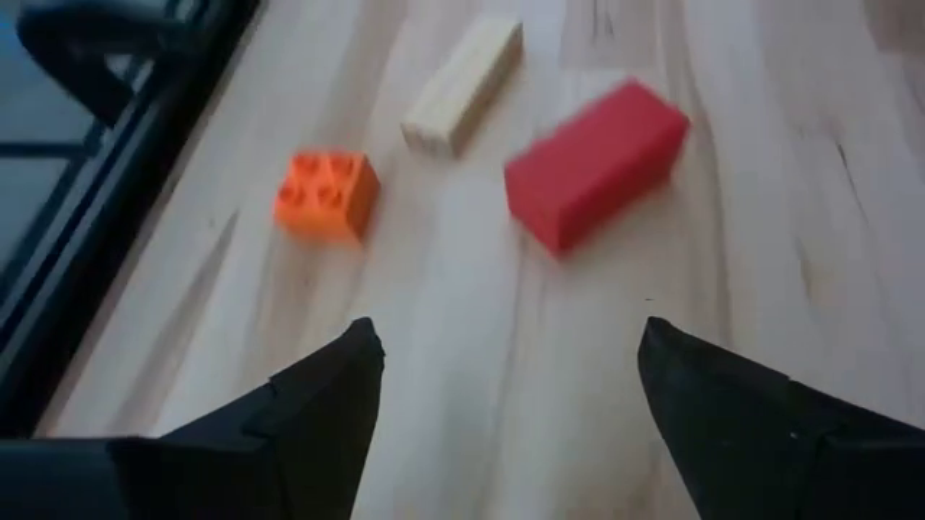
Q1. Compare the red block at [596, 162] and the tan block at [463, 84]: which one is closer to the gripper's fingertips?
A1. The red block.

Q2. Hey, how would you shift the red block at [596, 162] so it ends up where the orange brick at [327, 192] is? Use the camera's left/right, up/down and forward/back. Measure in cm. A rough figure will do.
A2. 10 cm left, then 1 cm down, then 2 cm forward.

